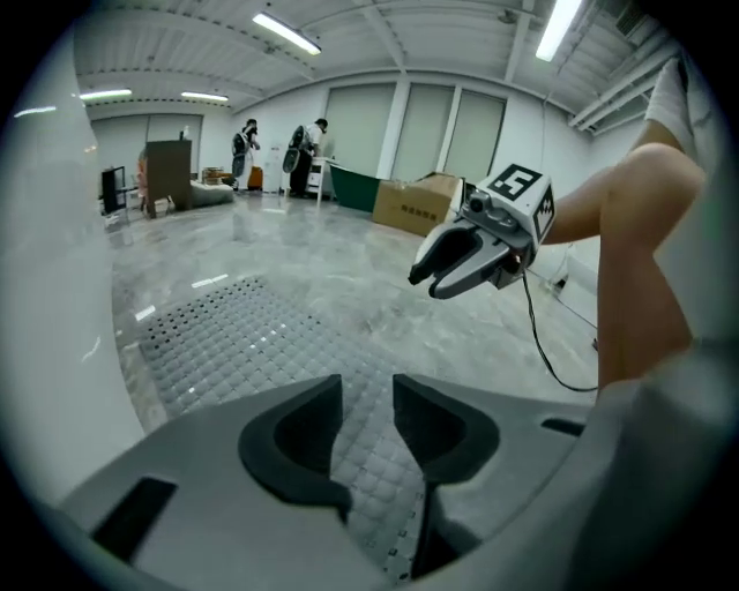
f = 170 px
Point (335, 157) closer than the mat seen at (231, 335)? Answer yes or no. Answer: no
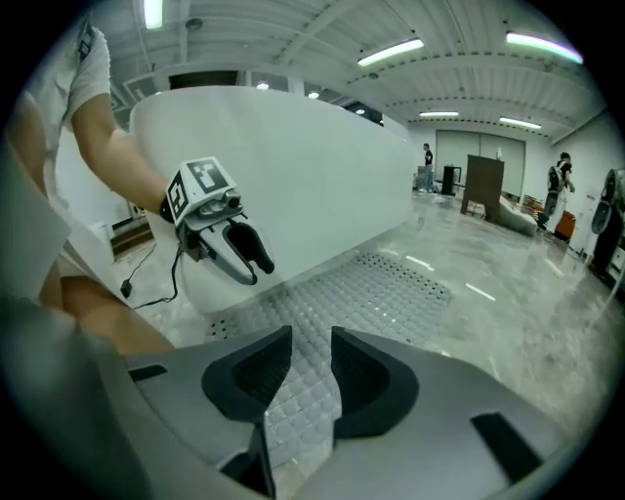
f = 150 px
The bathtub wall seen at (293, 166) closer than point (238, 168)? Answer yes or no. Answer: no
